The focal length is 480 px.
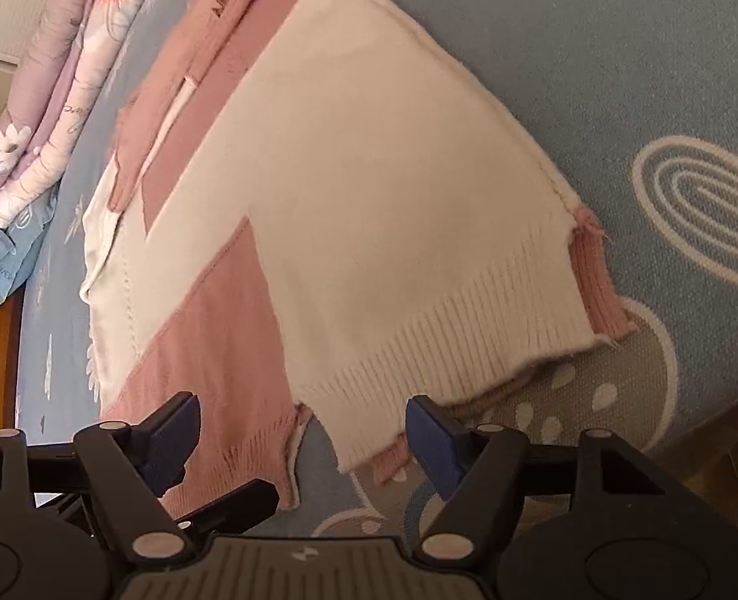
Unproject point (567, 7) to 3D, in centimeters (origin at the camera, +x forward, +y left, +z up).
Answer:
(15.2, -7.9, 10.9)

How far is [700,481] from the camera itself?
0.103 metres

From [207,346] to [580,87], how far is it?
0.249 m

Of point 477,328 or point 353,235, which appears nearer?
point 477,328

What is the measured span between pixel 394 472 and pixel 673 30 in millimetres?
189

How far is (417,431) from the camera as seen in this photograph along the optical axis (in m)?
0.125

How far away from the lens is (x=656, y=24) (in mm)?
127

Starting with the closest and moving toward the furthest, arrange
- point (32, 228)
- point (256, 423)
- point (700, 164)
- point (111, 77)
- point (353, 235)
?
point (700, 164) < point (353, 235) < point (256, 423) < point (111, 77) < point (32, 228)

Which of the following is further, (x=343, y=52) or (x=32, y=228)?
(x=32, y=228)

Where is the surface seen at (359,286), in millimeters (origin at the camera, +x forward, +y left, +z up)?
(206, 4, 6)

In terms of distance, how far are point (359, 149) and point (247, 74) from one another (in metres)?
0.150

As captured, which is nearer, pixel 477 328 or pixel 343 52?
pixel 477 328

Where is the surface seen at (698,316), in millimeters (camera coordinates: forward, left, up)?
(113, -91, -5)

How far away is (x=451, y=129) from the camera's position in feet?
0.587

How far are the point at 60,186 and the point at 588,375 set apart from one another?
1274 mm

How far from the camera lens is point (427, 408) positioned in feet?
0.406

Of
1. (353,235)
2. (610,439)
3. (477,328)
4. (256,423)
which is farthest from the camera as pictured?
(256,423)

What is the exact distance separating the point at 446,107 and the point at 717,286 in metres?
0.120

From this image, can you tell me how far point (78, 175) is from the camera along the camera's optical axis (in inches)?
32.75

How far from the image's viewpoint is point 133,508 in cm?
6.3

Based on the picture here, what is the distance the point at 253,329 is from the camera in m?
0.258

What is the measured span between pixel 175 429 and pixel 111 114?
2.568ft

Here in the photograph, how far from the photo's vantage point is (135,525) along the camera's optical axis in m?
0.058
